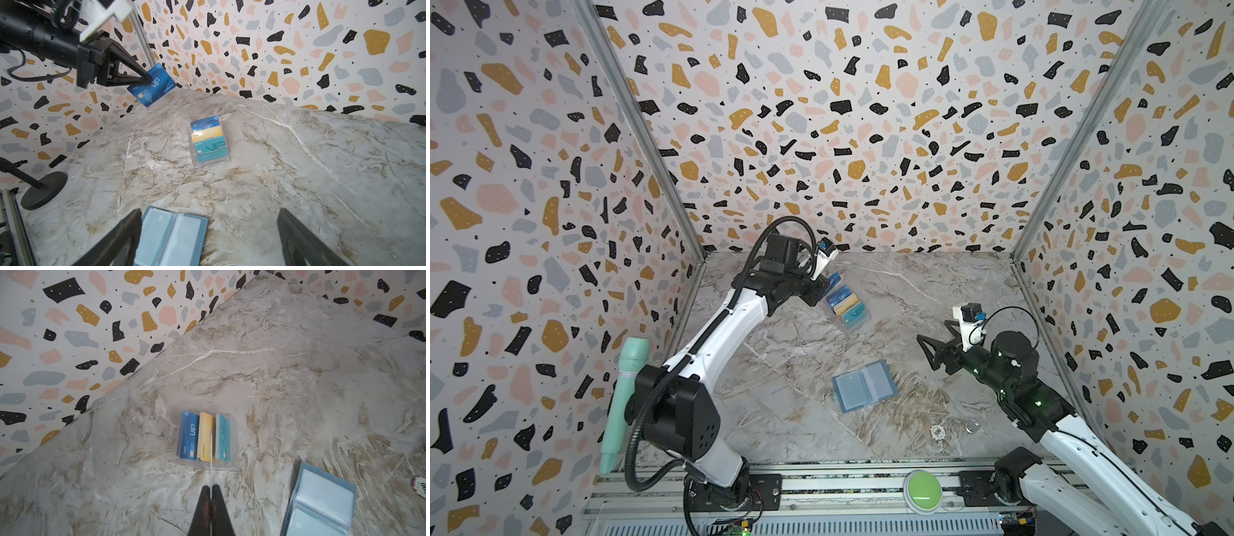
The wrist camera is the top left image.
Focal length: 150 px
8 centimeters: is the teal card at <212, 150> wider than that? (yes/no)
no

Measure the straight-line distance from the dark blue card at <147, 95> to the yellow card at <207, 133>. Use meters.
approximately 0.19 meters

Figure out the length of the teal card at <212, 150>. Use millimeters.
approximately 87 millimeters

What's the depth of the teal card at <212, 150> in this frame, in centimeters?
approximately 42 centimeters

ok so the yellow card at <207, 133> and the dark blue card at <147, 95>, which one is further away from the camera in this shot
the yellow card

